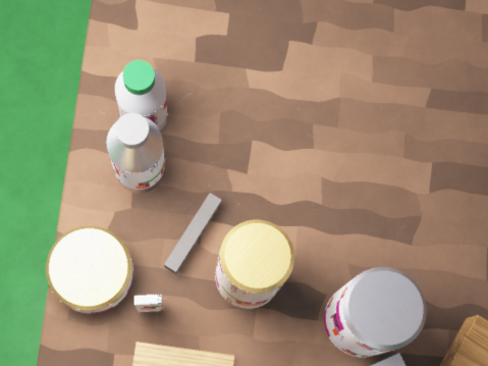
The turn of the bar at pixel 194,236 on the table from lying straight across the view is 59 degrees.
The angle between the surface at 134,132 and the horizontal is 0 degrees.
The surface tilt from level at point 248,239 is 0 degrees.
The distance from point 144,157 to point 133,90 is 65 millimeters.
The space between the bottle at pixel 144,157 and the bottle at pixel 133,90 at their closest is 8 millimeters.
